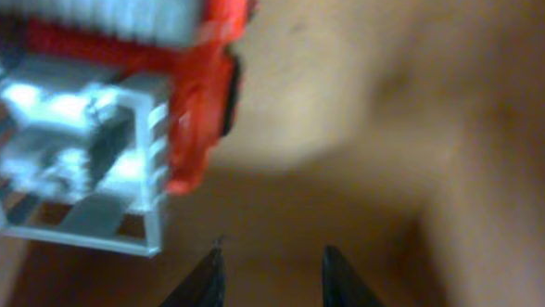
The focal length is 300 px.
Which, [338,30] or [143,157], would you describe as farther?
[338,30]

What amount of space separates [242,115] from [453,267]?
12.6 centimetres

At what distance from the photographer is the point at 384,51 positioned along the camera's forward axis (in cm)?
13.6

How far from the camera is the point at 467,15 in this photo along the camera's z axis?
0.430ft

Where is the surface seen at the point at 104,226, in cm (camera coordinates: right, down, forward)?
(-4.4, 1.9, 7.7)

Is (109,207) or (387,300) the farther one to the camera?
(387,300)

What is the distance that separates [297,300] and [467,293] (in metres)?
0.081

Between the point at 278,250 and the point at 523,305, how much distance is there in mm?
114

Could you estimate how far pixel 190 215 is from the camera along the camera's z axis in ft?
0.552

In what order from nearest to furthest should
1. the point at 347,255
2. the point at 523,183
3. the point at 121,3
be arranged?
the point at 121,3
the point at 523,183
the point at 347,255

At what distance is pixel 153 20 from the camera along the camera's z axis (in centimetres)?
6.0

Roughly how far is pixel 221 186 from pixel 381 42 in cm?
10.5

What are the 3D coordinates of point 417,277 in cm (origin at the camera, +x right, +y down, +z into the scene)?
(8.2, 7.0, 17.0)

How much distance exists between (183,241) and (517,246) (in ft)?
0.523

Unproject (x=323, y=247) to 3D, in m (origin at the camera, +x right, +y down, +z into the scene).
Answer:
(0.031, 0.057, 0.184)

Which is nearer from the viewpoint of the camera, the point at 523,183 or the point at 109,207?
the point at 109,207

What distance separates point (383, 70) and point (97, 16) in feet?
0.388

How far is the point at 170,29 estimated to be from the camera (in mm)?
62

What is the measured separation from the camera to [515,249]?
0.393 feet

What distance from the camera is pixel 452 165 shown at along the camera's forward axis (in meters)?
0.163

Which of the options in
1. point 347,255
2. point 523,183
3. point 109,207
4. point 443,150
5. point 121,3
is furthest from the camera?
point 347,255

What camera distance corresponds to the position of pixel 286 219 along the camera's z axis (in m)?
0.173

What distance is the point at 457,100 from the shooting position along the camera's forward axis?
5.83 inches
